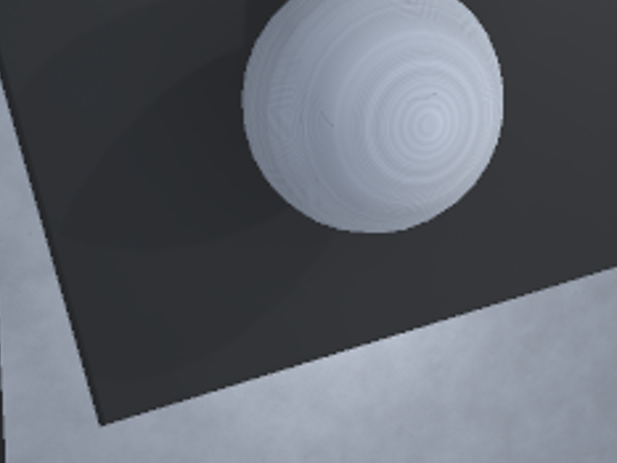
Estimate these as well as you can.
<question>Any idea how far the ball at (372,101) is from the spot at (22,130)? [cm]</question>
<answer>9.8 cm.</answer>
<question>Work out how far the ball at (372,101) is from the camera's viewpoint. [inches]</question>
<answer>8.1 in.</answer>
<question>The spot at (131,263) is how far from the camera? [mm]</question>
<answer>263 mm.</answer>
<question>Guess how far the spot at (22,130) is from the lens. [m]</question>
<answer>0.244 m.</answer>
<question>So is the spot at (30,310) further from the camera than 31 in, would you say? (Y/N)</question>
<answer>Y.</answer>
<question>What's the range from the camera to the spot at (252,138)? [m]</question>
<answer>0.228 m.</answer>
